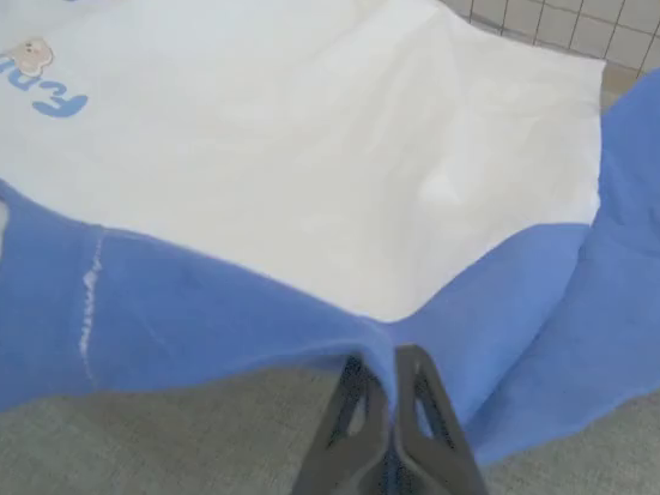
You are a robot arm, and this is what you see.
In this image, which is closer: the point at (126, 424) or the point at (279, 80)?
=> The point at (126, 424)
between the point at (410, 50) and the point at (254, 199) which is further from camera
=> The point at (410, 50)
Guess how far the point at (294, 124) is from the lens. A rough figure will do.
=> 28 cm
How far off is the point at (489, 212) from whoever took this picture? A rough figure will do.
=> 23 cm
